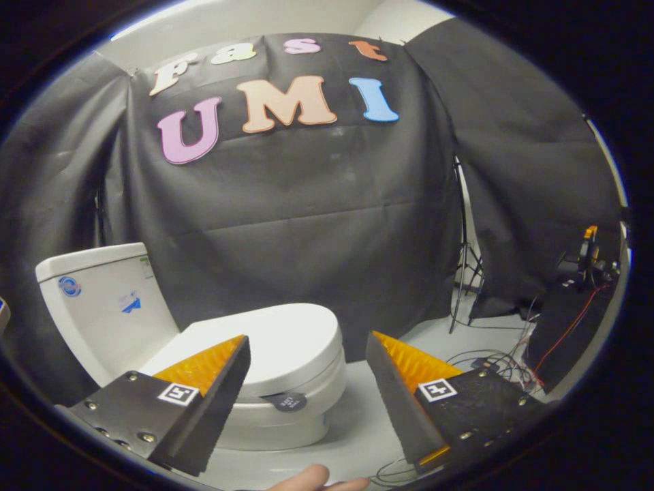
what is the distance from camera to the light stand at [464, 265] minus the distance to the surface at [286, 95]
[inches] Roughly is fine. Number only.
10
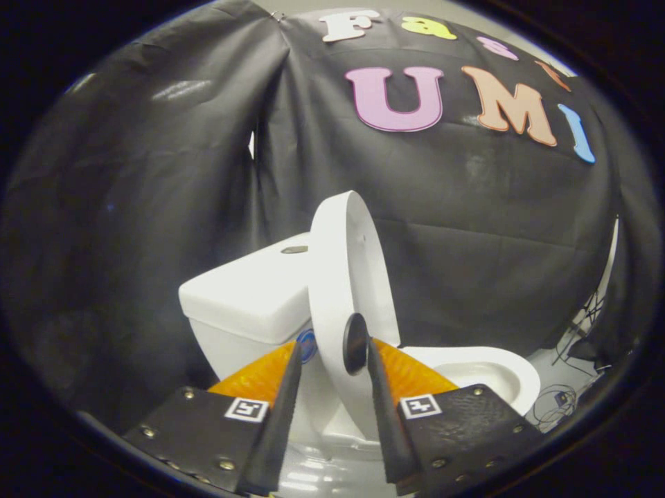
what is the distance from camera to the surface at [151, 223] minus the distance to the white ceramic tank at [247, 293]
[inches] Roughly is fine. Number only.
8
